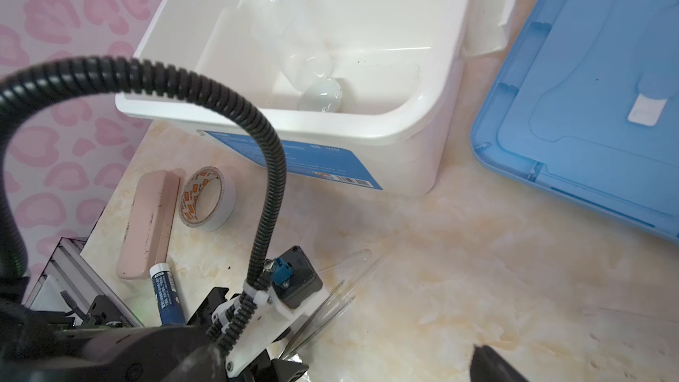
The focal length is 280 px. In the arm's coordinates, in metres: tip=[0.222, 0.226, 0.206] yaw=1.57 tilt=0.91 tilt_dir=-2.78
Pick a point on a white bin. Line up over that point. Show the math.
White bin: at (389, 2)
Spot straight below the gripper: (425, 332)
Offset right in the image: about 0.008 m (measured in the arm's xy plane; from this camera angle, the point appears left of the landing spot)
Offset up in the image: about 0.330 m
Image right, in the arm's axes = (cos(yaw), sin(yaw)) = (cos(1.57), sin(1.57)) = (0.001, 1.000)
Image up, in the arm's axes = (-sin(yaw), cos(yaw)) = (-1.000, 0.001)
Move = offset right * image right + offset up * image up = 0.008 * (0.001, 1.000) + 0.330 * (-1.000, 0.001) = (-0.330, 0.008) m
New position = tip + move = (0.222, 0.226) + (-0.330, 0.008) = (-0.108, 0.234) m
Distance to move = sqrt((-0.330)^2 + 0.008^2) = 0.330 m
Lined up to begin with (within 0.02 m)? 0.330 >= 0.02, so no
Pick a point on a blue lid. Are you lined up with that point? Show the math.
Blue lid: at (611, 116)
Spot straight below the gripper: (425, 332)
Offset right in the image: about 0.183 m
Offset up in the image: about 0.169 m
Image right, in the arm's axes = (cos(yaw), sin(yaw)) = (cos(1.57), sin(1.57)) = (0.001, 1.000)
Image up, in the arm's axes = (-sin(yaw), cos(yaw)) = (-1.000, 0.001)
Move = offset right * image right + offset up * image up = 0.183 * (0.001, 1.000) + 0.169 * (-1.000, 0.001) = (-0.169, 0.183) m
New position = tip + move = (0.222, 0.226) + (-0.169, 0.183) = (0.053, 0.409) m
Distance to move = sqrt((-0.169)^2 + 0.183^2) = 0.249 m
Lined up (within 0.02 m)? 0.249 >= 0.02, so no
